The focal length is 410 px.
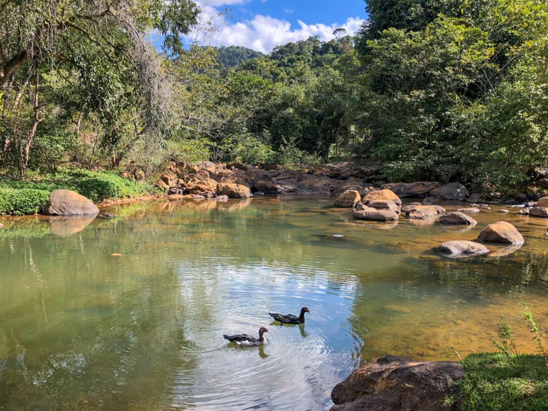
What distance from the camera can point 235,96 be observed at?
3528 cm

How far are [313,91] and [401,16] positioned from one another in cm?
1088

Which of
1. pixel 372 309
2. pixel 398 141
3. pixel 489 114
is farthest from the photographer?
pixel 398 141

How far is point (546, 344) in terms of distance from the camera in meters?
5.03

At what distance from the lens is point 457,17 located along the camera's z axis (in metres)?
24.0

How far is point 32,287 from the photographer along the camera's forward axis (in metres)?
7.45

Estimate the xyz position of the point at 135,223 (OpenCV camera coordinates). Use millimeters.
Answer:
(-4993, 652, 14641)

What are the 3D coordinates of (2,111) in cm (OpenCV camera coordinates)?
(-1078, -372, 1606)

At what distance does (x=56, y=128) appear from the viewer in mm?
18062

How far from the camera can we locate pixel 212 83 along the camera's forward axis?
81.7ft

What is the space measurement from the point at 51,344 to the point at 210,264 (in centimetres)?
427

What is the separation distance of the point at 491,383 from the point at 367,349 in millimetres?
2461

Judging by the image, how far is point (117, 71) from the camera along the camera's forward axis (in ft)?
37.8

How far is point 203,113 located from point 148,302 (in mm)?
19448

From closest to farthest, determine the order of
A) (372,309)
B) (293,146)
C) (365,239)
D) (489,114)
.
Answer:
(372,309) < (365,239) < (489,114) < (293,146)

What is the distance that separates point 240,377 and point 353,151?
2586cm

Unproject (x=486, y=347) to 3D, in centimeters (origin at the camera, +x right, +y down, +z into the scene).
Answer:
(264, 177, 504)

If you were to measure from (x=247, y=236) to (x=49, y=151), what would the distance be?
10780 millimetres

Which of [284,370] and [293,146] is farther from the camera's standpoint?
[293,146]

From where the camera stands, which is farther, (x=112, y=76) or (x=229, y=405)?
(x=112, y=76)

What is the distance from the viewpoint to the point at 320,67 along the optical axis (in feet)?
158

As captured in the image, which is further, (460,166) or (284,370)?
(460,166)

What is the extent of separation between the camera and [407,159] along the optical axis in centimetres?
2405
